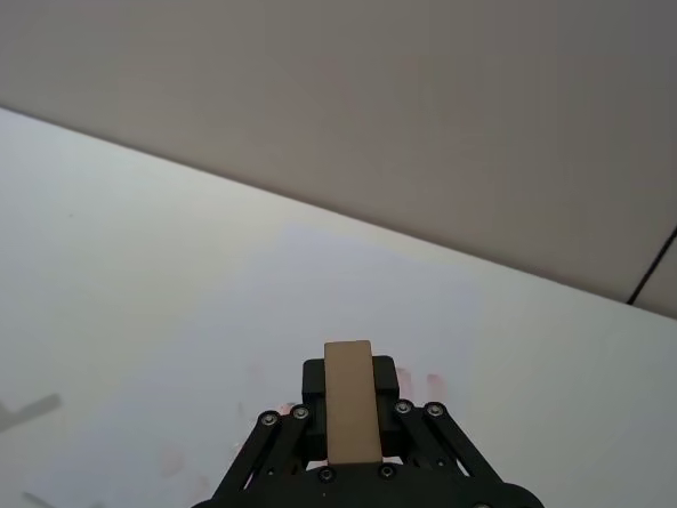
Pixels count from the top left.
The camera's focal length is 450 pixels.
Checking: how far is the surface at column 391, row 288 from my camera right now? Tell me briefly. Looks like 37.9 cm.
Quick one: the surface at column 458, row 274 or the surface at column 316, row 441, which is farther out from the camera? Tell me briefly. The surface at column 458, row 274.
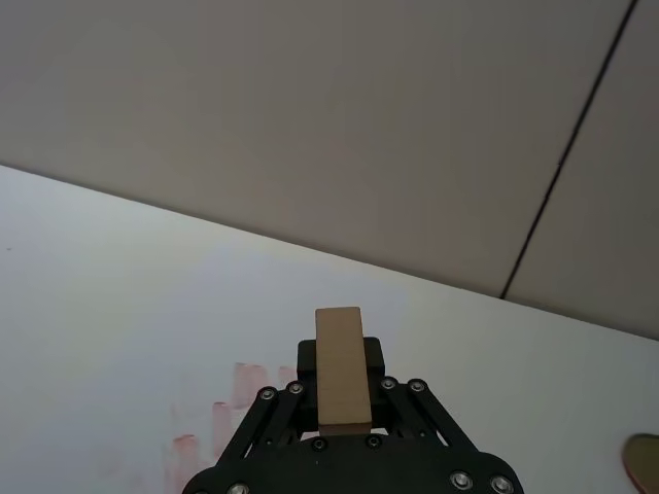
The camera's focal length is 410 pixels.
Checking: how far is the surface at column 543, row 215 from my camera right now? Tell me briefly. Looks like 36.5 cm.
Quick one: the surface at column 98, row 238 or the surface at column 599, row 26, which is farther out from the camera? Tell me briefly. The surface at column 98, row 238.
